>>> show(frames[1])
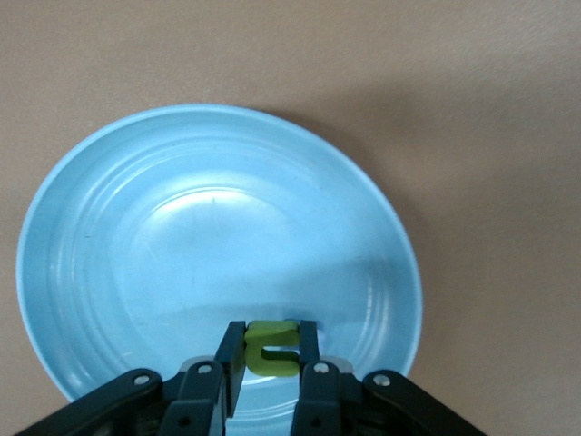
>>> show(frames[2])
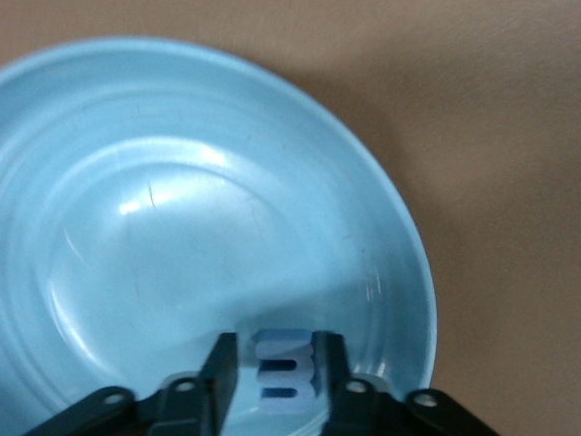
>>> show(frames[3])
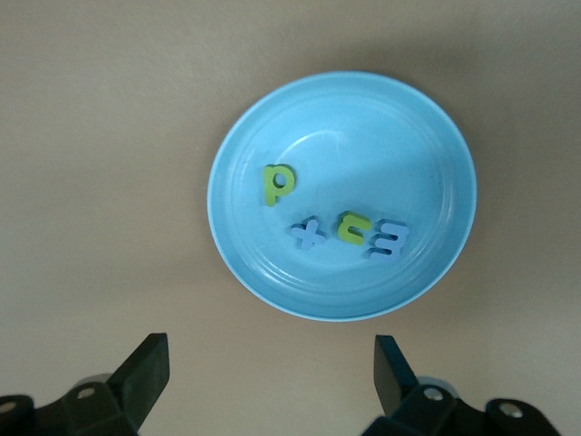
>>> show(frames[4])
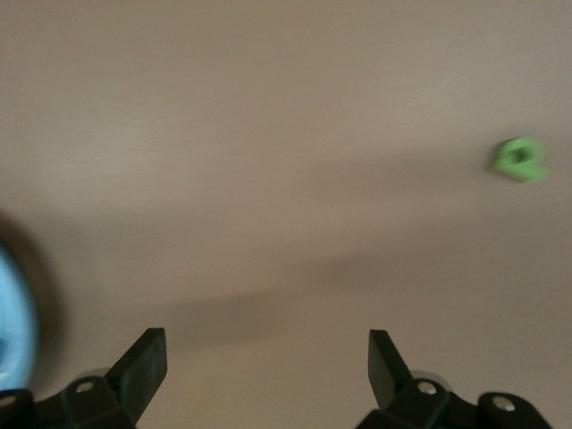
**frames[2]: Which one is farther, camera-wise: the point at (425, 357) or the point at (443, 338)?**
the point at (443, 338)

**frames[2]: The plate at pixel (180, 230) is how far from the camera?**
roughly 15.4 cm

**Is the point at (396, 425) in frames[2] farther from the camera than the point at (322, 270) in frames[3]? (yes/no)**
no

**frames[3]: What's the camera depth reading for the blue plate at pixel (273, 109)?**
roughly 24.9 cm

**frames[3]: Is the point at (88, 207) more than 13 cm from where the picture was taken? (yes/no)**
yes

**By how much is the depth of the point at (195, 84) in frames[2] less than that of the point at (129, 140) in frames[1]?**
3.2 cm

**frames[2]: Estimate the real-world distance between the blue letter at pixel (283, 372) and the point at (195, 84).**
roughly 11.2 cm

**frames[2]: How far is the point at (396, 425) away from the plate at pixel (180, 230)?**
roughly 10.1 cm

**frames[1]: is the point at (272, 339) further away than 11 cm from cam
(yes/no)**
yes

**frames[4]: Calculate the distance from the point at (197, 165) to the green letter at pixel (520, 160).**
roughly 22.8 cm

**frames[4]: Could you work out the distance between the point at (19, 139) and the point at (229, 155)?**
roughly 15.1 cm

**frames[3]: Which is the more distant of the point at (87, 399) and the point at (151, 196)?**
the point at (151, 196)

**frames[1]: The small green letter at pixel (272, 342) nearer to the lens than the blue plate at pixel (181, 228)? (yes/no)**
yes

